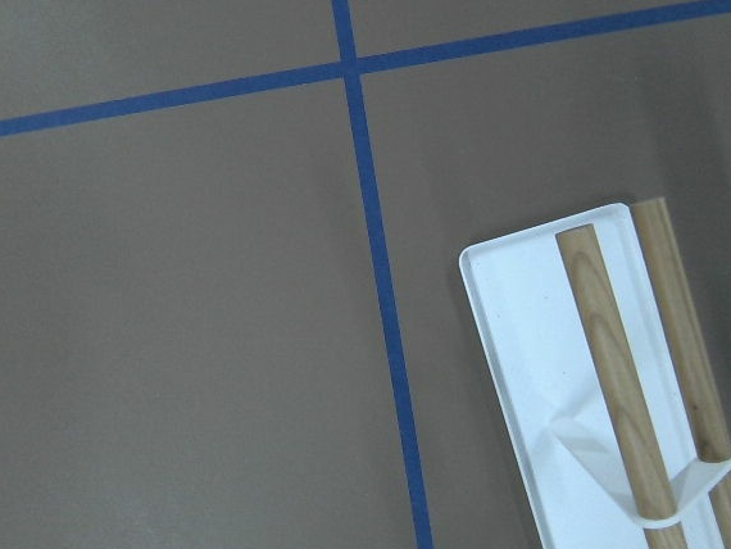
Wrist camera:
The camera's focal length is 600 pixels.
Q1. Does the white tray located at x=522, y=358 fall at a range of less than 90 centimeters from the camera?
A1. Yes

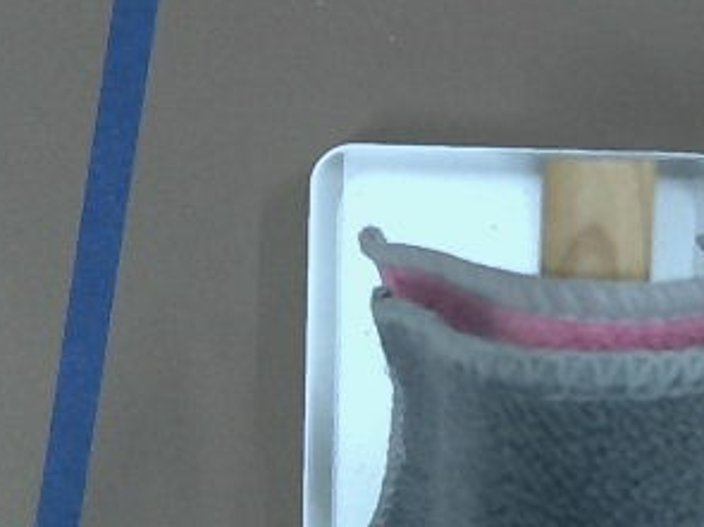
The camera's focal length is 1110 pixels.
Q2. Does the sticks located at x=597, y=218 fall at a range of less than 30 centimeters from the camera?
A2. Yes

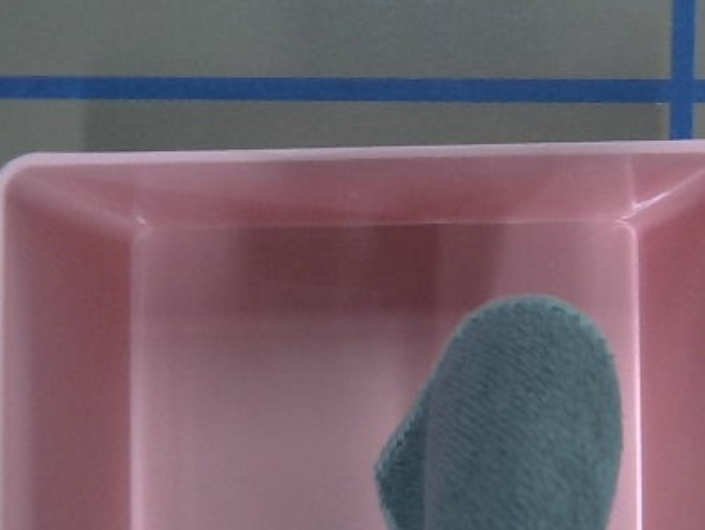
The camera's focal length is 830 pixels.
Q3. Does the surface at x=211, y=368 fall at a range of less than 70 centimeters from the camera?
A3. Yes

